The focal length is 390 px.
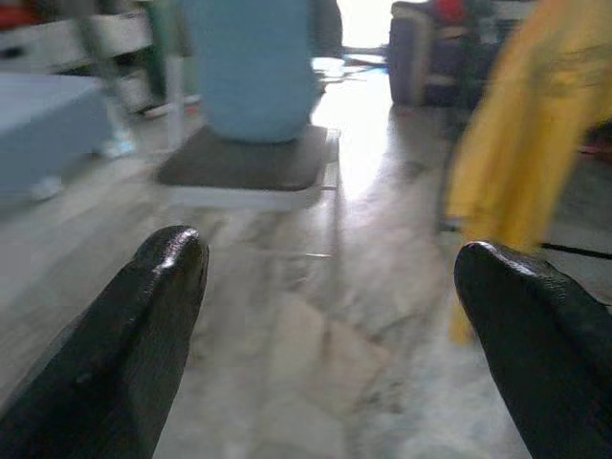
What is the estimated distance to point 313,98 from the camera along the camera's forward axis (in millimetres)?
888

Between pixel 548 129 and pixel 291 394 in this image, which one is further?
pixel 291 394

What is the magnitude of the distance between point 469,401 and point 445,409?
6.0 centimetres

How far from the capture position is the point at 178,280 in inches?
3.13

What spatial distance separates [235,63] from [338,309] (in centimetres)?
66.1

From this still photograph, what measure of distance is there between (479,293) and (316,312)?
3.234 feet

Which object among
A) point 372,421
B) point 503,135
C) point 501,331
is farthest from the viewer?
point 372,421

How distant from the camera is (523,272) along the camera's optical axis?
0.078 meters

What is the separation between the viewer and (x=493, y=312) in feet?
0.282

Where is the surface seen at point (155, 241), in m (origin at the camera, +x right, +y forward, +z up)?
(-0.035, 0.088, -0.003)

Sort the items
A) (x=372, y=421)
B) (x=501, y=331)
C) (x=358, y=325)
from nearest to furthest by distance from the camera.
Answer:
1. (x=501, y=331)
2. (x=372, y=421)
3. (x=358, y=325)

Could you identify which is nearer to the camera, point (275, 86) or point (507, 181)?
point (507, 181)

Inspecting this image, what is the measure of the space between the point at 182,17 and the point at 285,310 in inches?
29.42

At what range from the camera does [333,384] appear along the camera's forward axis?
89.4 centimetres

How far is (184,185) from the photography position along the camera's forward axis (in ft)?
2.653

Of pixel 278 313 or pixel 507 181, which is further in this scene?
pixel 278 313

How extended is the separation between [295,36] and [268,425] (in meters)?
0.834

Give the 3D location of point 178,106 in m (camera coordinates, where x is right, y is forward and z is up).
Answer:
(-0.324, 0.961, 0.297)

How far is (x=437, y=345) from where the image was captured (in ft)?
3.167

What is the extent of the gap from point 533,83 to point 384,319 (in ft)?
2.221

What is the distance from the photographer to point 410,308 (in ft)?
3.475

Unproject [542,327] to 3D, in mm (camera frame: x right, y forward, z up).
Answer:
(41, 69, -18)

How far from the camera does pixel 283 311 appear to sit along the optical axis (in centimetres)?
105.5
